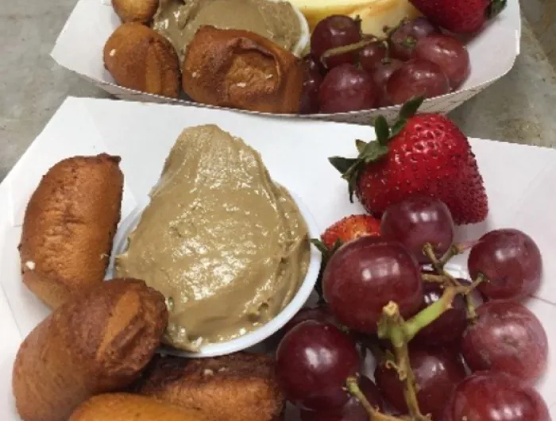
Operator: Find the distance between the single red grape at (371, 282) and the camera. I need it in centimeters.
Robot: Around 26.5 cm
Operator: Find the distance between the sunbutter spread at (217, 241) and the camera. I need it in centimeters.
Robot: Around 29.6 cm
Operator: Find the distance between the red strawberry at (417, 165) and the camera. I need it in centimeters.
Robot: Around 30.2 cm
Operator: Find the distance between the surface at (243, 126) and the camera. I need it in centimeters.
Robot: Around 34.7 cm
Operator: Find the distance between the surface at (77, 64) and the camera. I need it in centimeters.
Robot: Around 38.3 cm
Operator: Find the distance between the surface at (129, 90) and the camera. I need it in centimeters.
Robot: Around 36.3 cm
